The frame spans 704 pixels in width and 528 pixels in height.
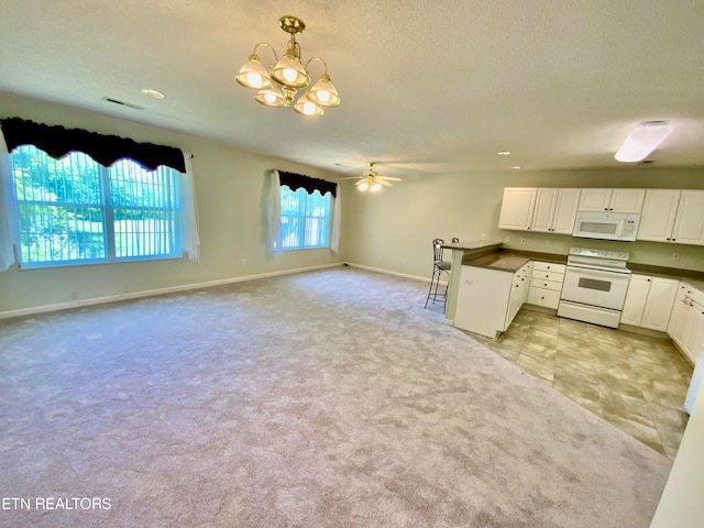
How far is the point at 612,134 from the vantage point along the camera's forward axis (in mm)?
2984

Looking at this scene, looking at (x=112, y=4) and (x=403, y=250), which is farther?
(x=403, y=250)

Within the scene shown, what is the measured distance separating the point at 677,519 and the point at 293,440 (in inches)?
69.8

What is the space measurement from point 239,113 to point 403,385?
3349 mm

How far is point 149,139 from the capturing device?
4.16m

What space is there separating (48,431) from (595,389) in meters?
4.26

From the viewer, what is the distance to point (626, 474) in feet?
5.75

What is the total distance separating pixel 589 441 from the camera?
2012mm

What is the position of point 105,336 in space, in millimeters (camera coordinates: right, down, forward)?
(-2659, 776, 3074)

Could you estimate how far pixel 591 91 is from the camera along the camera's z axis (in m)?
2.12

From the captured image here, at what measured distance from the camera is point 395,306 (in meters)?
4.75

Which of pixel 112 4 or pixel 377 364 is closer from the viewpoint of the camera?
pixel 112 4

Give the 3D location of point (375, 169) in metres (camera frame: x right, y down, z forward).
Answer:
(0.53, -2.09, 6.34)

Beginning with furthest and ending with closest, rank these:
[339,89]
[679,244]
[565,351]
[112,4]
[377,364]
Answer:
1. [679,244]
2. [565,351]
3. [377,364]
4. [339,89]
5. [112,4]

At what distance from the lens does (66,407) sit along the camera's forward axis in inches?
79.0

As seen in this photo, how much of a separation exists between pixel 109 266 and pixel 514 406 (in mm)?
5148

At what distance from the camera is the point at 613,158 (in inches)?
155

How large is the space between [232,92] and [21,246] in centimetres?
317

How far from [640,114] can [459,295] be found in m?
2.48

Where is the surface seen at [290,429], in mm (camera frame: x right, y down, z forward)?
(-415, 1126, 1942)

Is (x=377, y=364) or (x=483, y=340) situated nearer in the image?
(x=377, y=364)

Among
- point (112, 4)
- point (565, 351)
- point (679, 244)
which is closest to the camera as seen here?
point (112, 4)

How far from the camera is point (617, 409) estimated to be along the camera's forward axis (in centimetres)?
238
